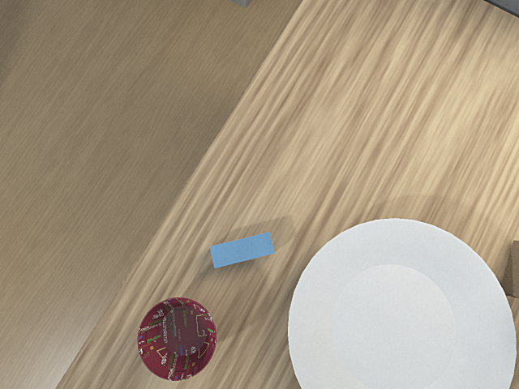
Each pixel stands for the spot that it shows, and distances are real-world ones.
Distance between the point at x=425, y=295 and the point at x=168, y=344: 11 inches
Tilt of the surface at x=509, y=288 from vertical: 18°
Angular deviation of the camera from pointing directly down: 9°
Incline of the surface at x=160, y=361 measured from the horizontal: 67°
